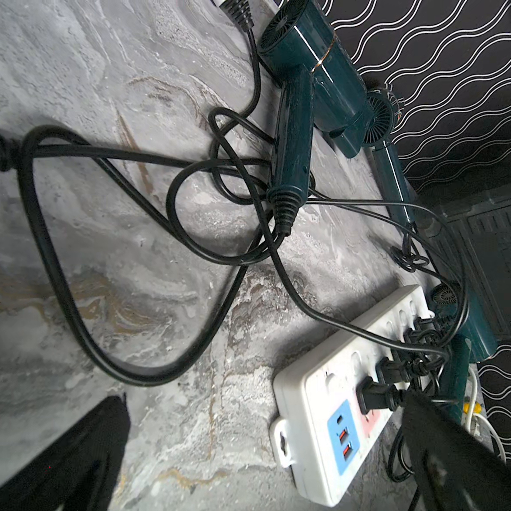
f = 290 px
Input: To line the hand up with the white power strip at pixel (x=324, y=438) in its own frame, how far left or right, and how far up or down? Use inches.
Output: 1.5 inches to the right and 4.1 inches down
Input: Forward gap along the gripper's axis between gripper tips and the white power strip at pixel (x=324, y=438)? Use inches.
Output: 2.2 inches
